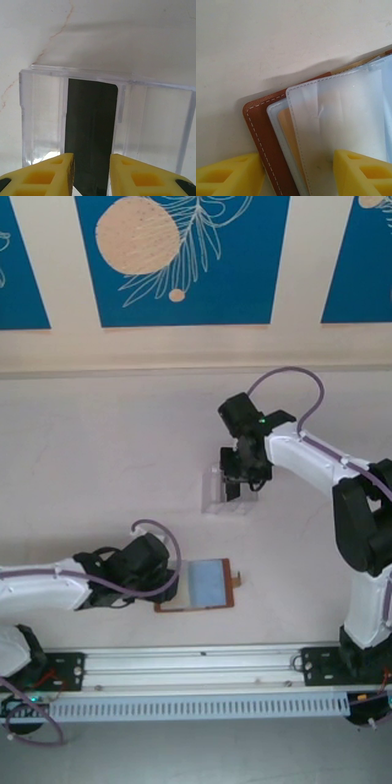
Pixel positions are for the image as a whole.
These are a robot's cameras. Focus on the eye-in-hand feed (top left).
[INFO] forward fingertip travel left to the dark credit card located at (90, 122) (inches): 1
